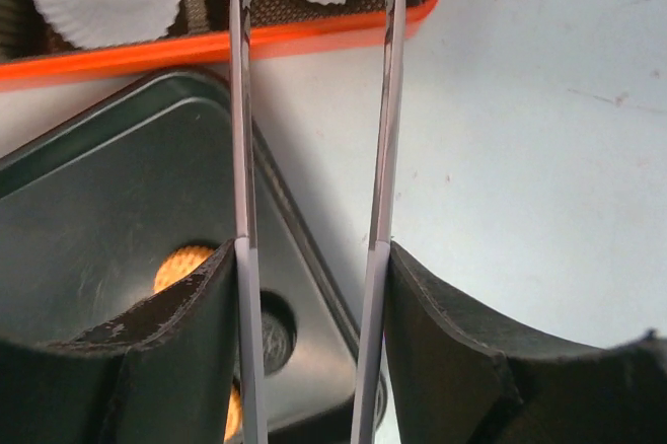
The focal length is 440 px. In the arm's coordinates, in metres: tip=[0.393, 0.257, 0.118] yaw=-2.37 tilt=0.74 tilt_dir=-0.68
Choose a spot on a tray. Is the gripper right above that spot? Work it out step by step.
Tray: at (33, 248)
Spot straight below the gripper: (333, 201)
Error right in the picture ≈ -0.190 m
Error up in the picture ≈ -0.033 m
Picture right, in the arm's axes = (cos(yaw), sin(yaw)) = (cos(-2.37), sin(-2.37)) = (-0.717, -0.697)
Picture up, in the arm's axes = (-sin(yaw), cos(yaw)) = (0.697, -0.717)
Move = error right × picture right + error up × picture up = -0.190 × (-0.717, -0.697) + (-0.033) × (0.697, -0.717) = (0.113, 0.156) m
Target = tip + move = (0.393, 0.257) + (0.113, 0.156) = (0.506, 0.413) m
Distance to move = √(0.113² + 0.156²) = 0.193 m
Lined up (within 0.02 m)? 0.193 ≥ 0.02, so no
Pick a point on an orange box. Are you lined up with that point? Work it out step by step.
Orange box: at (353, 30)
Spot straight below the gripper: (333, 201)
Error right in the picture ≈ 0.012 m
Error up in the picture ≈ 0.084 m
Picture right, in the arm's axes = (cos(yaw), sin(yaw)) = (cos(-2.37), sin(-2.37)) = (-0.717, -0.697)
Picture up, in the arm's axes = (-sin(yaw), cos(yaw)) = (0.697, -0.717)
Move = error right × picture right + error up × picture up = 0.012 × (-0.717, -0.697) + 0.084 × (0.697, -0.717) = (0.050, -0.069) m
Target = tip + move = (0.393, 0.257) + (0.050, -0.069) = (0.443, 0.188) m
Distance to move = √(0.050² + (-0.069)²) = 0.085 m
Lined up (within 0.02 m)? 0.085 ≥ 0.02, so no
